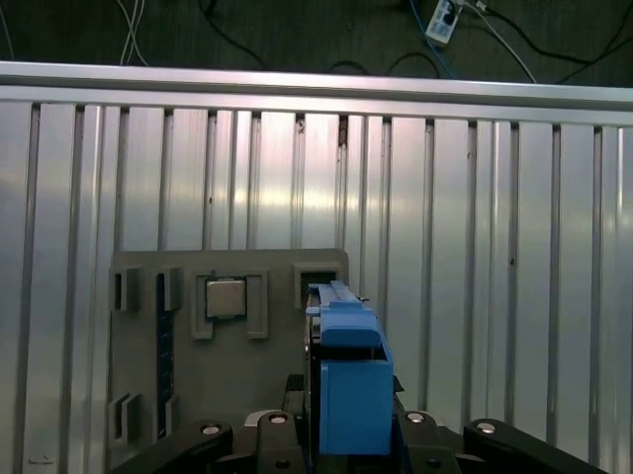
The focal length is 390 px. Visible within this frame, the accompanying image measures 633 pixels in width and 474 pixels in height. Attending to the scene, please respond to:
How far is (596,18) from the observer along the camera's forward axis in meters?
1.244

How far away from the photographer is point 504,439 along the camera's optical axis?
0.335 feet

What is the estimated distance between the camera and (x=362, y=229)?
360 millimetres

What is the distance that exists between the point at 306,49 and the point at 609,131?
102.1 centimetres

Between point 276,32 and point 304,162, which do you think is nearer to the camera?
point 304,162

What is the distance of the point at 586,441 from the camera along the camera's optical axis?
1.169ft

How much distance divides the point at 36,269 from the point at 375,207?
31.1 cm

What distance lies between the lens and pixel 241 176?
14.05 inches

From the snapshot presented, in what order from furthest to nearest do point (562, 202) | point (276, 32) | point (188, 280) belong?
point (276, 32)
point (562, 202)
point (188, 280)

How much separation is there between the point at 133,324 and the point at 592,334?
1.373 ft

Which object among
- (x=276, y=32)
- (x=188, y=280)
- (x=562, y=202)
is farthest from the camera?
(x=276, y=32)

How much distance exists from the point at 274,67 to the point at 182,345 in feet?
3.505

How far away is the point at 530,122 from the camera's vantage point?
364 millimetres

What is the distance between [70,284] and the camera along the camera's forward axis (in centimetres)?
35.1

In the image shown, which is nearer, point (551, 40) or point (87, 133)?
point (87, 133)

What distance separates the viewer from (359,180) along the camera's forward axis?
0.359 metres

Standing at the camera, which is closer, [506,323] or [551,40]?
[506,323]

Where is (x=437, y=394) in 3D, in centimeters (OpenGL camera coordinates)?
(11.2, -13.9, -35.4)

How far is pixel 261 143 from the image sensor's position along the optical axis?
0.358 meters

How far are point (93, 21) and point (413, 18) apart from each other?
100.1 centimetres

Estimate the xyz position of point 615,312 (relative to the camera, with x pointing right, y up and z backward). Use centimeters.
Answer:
(28.1, -6.6, -36.1)

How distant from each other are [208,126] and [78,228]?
14.9 centimetres

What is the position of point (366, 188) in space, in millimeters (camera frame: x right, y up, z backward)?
(48, 49, -360)
